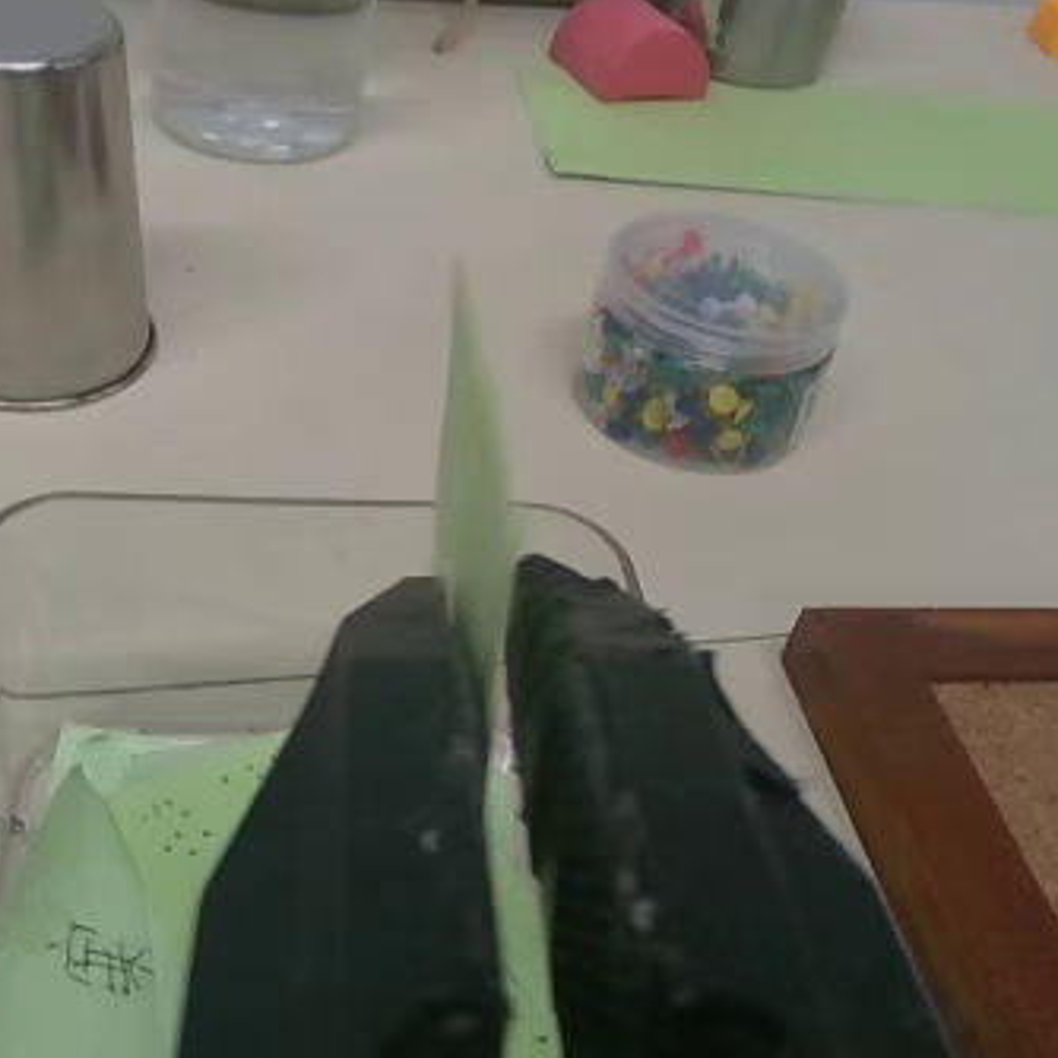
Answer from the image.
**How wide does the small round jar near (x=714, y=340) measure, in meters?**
I'd say 0.059 meters.

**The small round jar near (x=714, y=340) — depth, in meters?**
Estimated at 0.298 meters.

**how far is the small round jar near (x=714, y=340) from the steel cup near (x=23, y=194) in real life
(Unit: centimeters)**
About 16.4 centimeters apart.

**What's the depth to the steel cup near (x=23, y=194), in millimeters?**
The steel cup near (x=23, y=194) sits about 277 millimeters away.

